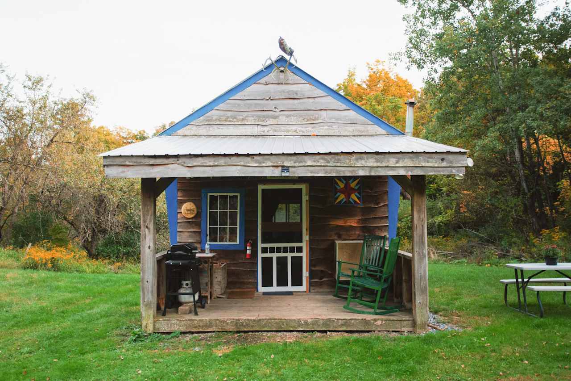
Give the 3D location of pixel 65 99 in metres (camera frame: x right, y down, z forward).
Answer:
(-7.63, -3.16, 15.36)

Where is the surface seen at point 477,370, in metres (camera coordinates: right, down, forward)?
(1.81, 1.69, 4.16)

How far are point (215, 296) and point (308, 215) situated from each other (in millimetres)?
2024

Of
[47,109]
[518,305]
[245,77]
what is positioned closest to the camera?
[518,305]

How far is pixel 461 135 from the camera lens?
45.9ft

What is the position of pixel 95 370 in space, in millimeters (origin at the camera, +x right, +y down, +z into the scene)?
(-1850, 1753, 4301)

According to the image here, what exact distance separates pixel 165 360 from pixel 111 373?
53 centimetres

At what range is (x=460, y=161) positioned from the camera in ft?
16.7

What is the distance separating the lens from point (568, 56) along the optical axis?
1208 centimetres

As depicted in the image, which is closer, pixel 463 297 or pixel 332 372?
pixel 332 372

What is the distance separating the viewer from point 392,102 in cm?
2145

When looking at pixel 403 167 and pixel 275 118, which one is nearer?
pixel 403 167

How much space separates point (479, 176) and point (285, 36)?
34.8ft

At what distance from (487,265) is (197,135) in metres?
9.23

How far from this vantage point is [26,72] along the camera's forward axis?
1467 cm

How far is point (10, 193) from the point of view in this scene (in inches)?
556

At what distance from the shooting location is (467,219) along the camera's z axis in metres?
16.3

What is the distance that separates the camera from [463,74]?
45.2 ft

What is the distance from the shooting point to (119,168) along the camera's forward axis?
5.12 metres

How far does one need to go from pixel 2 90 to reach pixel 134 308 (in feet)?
36.7

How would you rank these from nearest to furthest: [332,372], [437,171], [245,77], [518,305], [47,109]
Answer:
[332,372], [437,171], [518,305], [245,77], [47,109]

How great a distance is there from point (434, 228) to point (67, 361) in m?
15.5

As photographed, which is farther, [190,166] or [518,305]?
[518,305]
